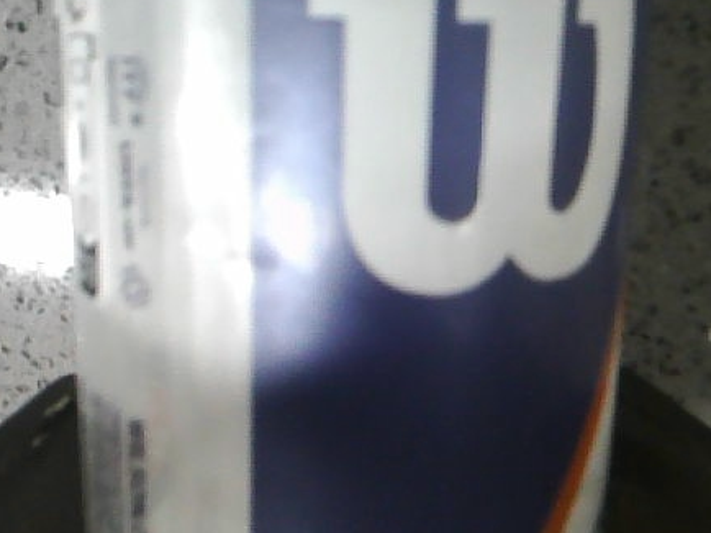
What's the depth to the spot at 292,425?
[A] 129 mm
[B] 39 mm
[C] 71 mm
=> C
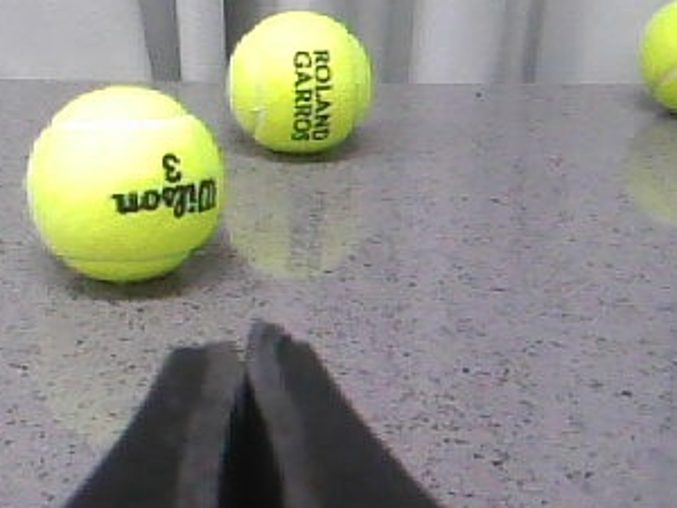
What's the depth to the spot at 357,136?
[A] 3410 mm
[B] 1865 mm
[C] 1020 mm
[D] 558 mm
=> D
